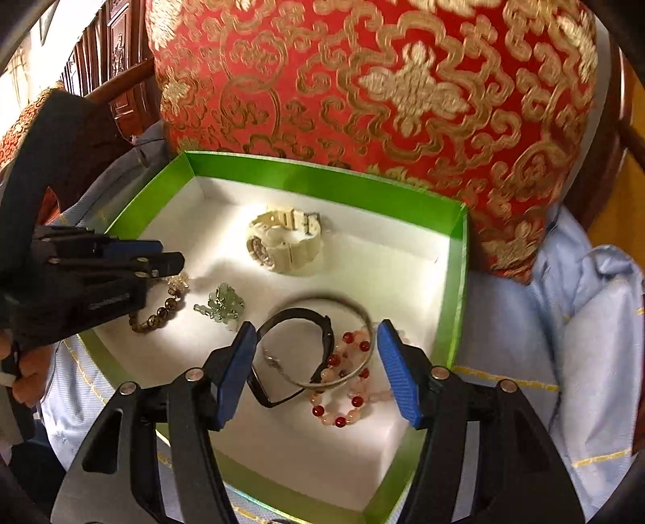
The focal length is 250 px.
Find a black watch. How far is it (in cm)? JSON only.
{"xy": [298, 313], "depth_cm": 16.8}
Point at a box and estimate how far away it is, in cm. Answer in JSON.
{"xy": [322, 181], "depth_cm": 18.7}
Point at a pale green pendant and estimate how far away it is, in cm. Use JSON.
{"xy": [221, 302], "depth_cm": 18.7}
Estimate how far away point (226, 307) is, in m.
0.186
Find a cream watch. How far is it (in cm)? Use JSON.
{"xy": [281, 246], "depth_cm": 18.2}
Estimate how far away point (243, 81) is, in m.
0.142
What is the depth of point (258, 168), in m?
0.203
